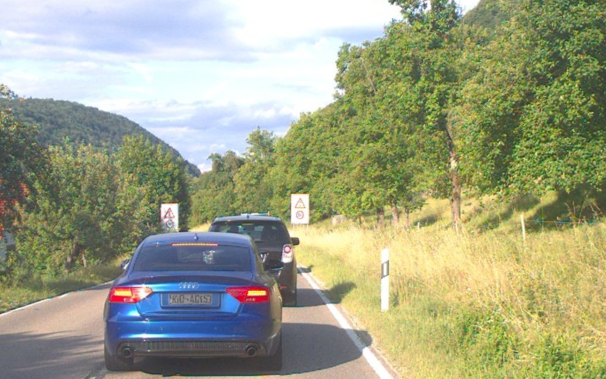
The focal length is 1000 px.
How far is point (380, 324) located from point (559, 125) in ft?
42.3

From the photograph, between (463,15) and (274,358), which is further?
(463,15)

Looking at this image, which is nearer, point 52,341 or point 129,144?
point 52,341

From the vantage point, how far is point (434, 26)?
31.3m

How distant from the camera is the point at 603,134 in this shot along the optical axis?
25.5m

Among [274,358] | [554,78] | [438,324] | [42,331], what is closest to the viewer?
[274,358]

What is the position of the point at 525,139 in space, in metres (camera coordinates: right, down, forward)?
(5.84, -1.24, 26.27)

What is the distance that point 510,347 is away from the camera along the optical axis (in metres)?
10.2

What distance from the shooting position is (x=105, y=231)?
47.6m

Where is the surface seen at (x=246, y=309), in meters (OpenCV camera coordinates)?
(-0.53, 1.09, 9.44)

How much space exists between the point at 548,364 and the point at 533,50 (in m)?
18.9

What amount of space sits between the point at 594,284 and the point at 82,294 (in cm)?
1405

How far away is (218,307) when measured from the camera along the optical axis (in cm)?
952

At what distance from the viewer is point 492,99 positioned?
2569 cm

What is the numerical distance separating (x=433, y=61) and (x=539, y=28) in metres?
6.15

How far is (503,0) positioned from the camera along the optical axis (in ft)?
82.4

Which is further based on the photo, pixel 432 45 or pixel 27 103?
pixel 432 45

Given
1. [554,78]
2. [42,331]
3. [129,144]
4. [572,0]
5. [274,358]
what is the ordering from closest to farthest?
[274,358] < [42,331] < [572,0] < [554,78] < [129,144]

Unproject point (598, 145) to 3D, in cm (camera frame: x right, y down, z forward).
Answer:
(727, -104, 2466)

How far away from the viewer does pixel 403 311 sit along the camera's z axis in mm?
15702

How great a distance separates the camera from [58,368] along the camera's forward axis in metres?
10.4

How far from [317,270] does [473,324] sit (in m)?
18.2

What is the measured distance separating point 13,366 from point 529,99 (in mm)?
18472
